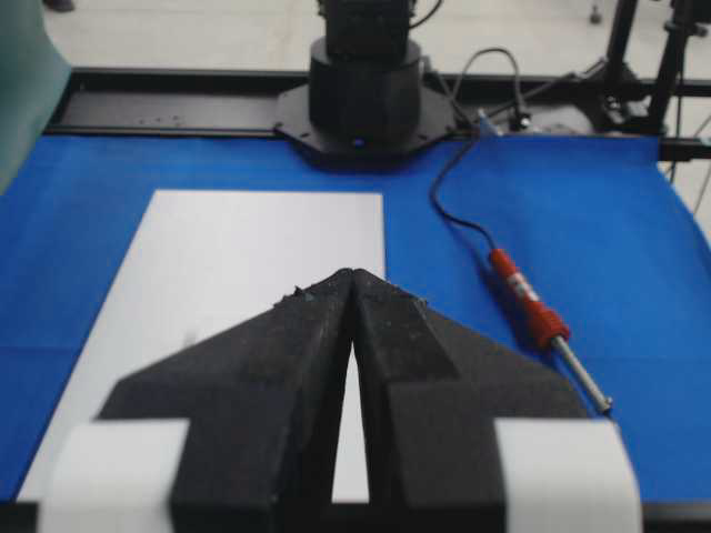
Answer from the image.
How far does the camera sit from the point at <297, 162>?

71.7 centimeters.

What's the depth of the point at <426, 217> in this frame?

63.4 centimeters.

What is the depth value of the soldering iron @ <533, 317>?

49.6 centimeters.

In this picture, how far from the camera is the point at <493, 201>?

66.1 centimeters.

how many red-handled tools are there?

There is one.

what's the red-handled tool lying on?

It's lying on the blue surface, to the right of the white rectangle.

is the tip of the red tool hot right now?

Can't tell from the photo, since its temperature isn't visible.

